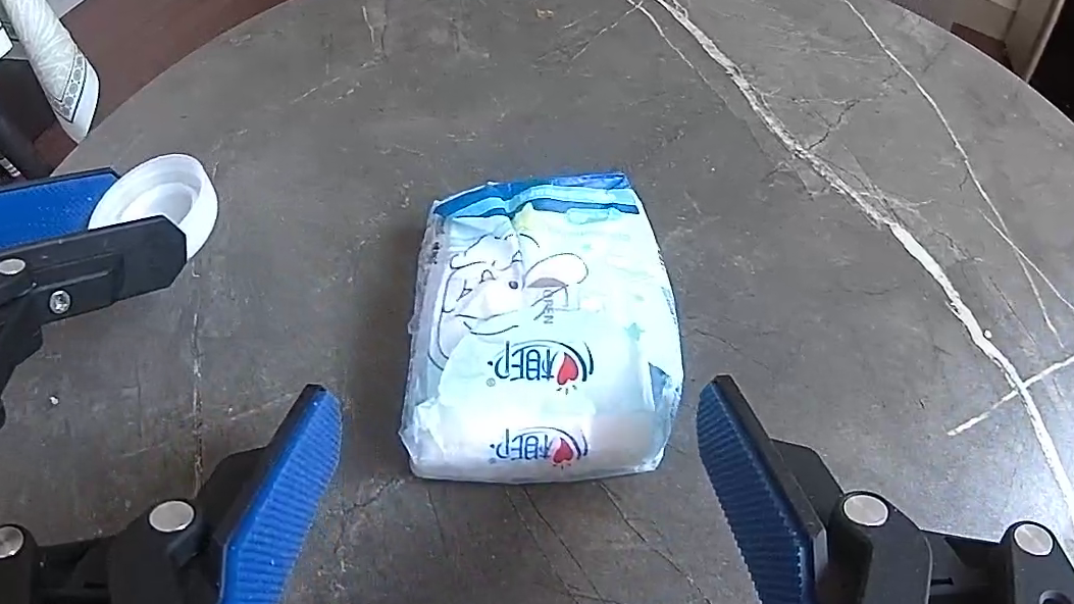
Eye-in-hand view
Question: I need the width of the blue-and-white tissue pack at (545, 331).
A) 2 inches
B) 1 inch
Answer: A

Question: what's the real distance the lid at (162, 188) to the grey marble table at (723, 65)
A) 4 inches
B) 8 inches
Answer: B

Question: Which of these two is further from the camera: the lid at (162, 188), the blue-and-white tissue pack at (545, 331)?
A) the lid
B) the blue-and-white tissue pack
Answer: A

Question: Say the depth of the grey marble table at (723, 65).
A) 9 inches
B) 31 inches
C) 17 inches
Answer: A

